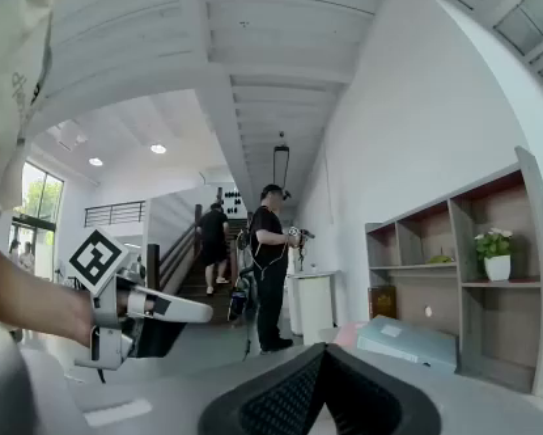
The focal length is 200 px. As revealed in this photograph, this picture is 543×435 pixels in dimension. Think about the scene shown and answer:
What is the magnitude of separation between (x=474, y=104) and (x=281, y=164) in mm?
2364

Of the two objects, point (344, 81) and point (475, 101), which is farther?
point (344, 81)

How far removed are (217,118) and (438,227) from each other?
89.95 inches

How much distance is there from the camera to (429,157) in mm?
683

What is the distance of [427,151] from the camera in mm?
698

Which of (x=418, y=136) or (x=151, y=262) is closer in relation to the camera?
(x=418, y=136)

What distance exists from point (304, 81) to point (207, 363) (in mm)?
2911

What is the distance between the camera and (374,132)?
117.2 centimetres

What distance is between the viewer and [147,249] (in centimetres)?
295.2

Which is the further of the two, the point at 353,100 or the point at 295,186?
the point at 295,186

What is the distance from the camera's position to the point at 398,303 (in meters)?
0.87

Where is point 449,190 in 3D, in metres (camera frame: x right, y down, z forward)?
(0.676, -0.133, 0.574)

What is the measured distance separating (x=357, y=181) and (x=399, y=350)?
1306 millimetres

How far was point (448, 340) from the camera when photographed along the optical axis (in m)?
0.41

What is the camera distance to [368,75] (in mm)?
1216

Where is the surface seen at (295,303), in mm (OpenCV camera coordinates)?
(247, 1007, 2185)

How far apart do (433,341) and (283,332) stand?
2185mm

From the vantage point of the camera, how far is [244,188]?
3905mm

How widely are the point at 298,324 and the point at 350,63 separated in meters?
2.73

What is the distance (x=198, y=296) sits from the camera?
140.46 inches

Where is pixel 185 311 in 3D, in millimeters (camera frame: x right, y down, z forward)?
(-107, 106, 220)

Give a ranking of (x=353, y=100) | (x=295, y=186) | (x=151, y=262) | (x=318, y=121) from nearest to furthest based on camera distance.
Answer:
(x=353, y=100), (x=318, y=121), (x=151, y=262), (x=295, y=186)

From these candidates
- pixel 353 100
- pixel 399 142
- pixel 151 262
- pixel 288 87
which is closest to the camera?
pixel 399 142
